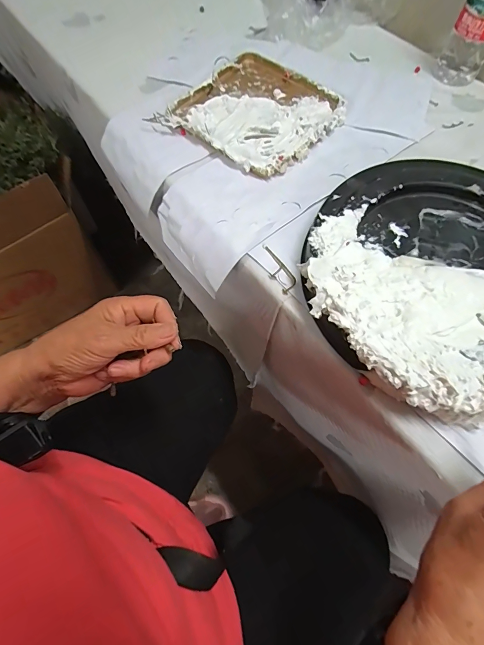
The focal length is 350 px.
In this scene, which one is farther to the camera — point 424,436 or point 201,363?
point 201,363

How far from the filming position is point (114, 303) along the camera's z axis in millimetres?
306

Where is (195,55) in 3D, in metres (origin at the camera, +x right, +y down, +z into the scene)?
(-0.076, -0.437, 0.569)

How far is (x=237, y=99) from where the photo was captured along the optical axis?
515 millimetres

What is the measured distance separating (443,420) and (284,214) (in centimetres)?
27.5

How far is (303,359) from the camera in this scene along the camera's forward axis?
1.329ft

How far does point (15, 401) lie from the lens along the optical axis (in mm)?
287

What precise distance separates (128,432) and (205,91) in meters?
0.509

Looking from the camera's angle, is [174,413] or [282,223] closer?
[282,223]

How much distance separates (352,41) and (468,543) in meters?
0.715

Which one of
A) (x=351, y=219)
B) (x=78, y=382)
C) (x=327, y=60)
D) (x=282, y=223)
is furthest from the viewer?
(x=327, y=60)

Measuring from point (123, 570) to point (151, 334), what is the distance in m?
0.167

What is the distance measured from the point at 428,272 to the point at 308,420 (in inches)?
11.23

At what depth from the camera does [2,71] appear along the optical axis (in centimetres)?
104.6

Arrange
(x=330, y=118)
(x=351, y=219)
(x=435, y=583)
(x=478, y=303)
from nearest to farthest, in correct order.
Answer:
(x=435, y=583)
(x=478, y=303)
(x=351, y=219)
(x=330, y=118)

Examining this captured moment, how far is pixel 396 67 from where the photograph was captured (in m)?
0.561

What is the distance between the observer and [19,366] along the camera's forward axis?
28.0 centimetres

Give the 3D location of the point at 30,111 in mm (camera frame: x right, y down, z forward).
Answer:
(-467, -467, 770)

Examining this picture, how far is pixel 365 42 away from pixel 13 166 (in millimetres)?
728

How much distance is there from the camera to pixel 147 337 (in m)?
0.288

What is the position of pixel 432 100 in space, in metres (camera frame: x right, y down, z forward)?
(0.283, -0.331, 0.519)

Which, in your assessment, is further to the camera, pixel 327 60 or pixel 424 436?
pixel 327 60

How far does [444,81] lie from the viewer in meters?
0.545
